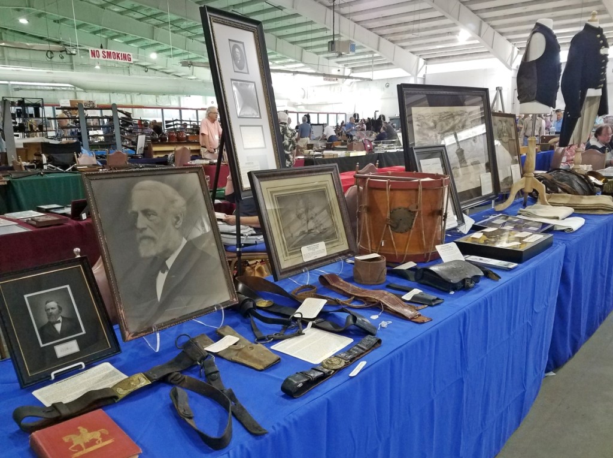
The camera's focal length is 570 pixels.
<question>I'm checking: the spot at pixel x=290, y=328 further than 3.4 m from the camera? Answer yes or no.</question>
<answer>no</answer>
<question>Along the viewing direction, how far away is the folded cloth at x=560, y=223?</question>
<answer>about 3.02 m</answer>
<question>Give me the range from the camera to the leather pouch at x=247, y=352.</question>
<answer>about 1.67 m</answer>
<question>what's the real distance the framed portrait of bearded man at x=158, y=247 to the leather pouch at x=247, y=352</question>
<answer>about 0.41 m</answer>
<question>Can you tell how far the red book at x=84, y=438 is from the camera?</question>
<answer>about 1.31 m</answer>
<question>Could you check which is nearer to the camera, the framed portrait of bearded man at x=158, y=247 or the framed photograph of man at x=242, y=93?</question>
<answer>the framed portrait of bearded man</answer>
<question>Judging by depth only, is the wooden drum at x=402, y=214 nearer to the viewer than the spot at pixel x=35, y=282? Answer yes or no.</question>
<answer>no</answer>
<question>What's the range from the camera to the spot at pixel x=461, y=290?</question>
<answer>about 2.14 m</answer>
